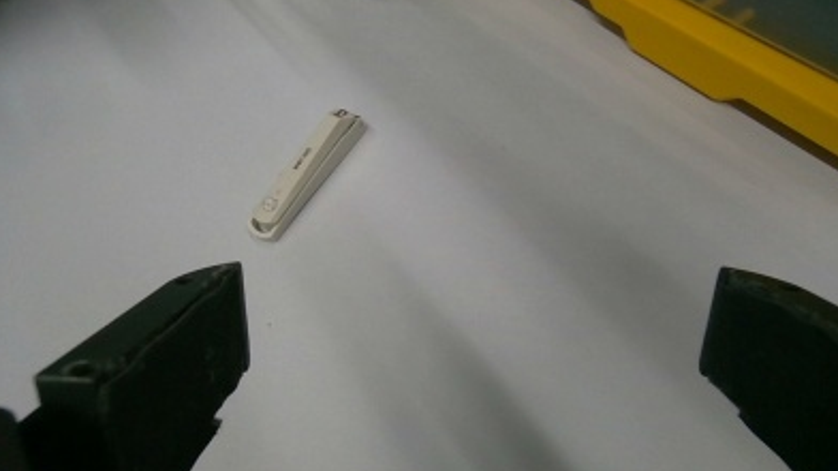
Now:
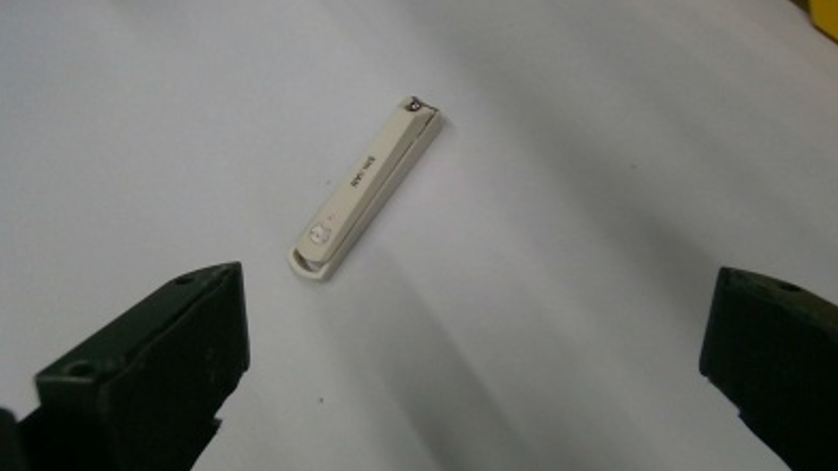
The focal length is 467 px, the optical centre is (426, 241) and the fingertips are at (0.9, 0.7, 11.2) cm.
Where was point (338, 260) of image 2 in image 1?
[285, 223]
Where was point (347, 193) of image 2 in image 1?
[290, 174]
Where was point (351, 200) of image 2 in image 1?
[294, 178]
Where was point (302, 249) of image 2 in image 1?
[257, 216]
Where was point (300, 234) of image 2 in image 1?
[256, 206]
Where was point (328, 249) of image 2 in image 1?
[275, 214]
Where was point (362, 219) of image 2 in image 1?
[303, 193]
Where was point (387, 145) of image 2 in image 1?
[320, 139]
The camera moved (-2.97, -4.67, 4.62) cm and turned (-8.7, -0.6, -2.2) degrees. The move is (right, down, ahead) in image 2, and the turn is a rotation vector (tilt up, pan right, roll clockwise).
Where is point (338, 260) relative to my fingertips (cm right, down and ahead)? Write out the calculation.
Same point in image 1: (285, 223)
Lens distortion: small
Corrected for the turn = (285, 223) rotated by (8.7, 0.6, 2.2) degrees = (290, 146)
Parallax in y = 146 - 260 = -114 px
Pixels from centre = 146 - 241 = -95 px
Depth = (focal length × move down - pixels from centre × move ahead) / parallax = (467 × (-4.67) - (-95) × 4.62) / (-114) = (-2180.89 - (-438.9)) / (-114) = -1741.99 / (-114) = 15.3 cm
Right of the camera = (x - centre x) × depth / focal length = (338 - 426) × 15.3 / 467 = -2.9 cm
Down from the camera = (y - centre y) × depth / focal length = (260 - 241) × 15.3 / 467 = 0.6 cm
Offset = (right, down, depth) - fingertips = (-2.9, 0.6, 15.3) - (0.9, 0.7, 11.2) = (-3.8, -0.1, 4.1) cm
Would the fingertips close on that exact spot? no
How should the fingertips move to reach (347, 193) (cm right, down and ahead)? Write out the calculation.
Same point in image 1: (290, 174)
Lens distortion: small
Corrected for the turn = (290, 174) rotated by (8.7, 0.6, 2.2) degrees = (295, 94)
Parallax in y = 94 - 193 = -99 px
Pixels from centre = 94 - 241 = -147 px
Depth = (focal length × move down - pixels from centre × move ahead) / parallax = (467 × (-4.67) - (-147) × 4.62) / (-99) = (-2180.89 - (-679.14)) / (-99) = -1501.75 / (-99) = 15.2 cm
Right of the camera = (x - centre x) × depth / focal length = (347 - 426) × 15.2 / 467 = -2.6 cm
Down from the camera = (y - centre y) × depth / focal length = (193 - 241) × 15.2 / 467 = -1.6 cm
Offset = (right, down, depth) - fingertips = (-2.6, -1.6, 15.2) - (0.9, 0.7, 11.2) = (-3.5, -2.3, 4.0) cm
Would the fingertips close on that exact spot? no
